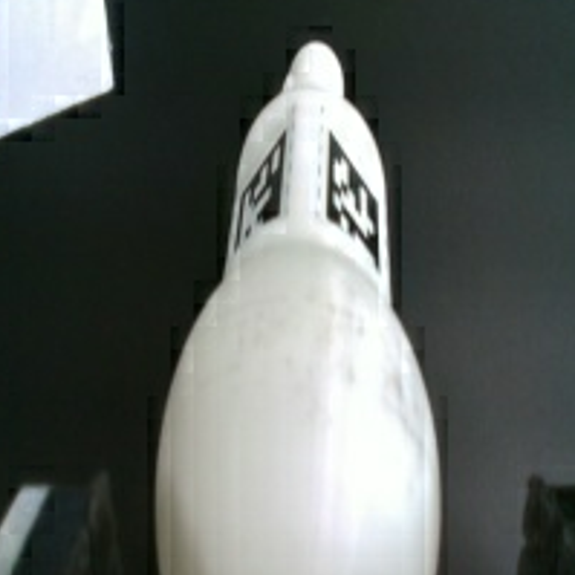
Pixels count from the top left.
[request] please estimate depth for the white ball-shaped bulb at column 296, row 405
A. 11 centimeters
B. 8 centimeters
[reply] B. 8 centimeters
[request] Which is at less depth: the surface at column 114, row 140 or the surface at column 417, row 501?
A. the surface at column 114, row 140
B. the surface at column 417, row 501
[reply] B. the surface at column 417, row 501
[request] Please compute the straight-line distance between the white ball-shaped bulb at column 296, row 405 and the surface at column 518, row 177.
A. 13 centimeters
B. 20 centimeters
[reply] A. 13 centimeters
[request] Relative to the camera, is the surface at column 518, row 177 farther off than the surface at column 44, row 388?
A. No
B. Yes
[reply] B. Yes
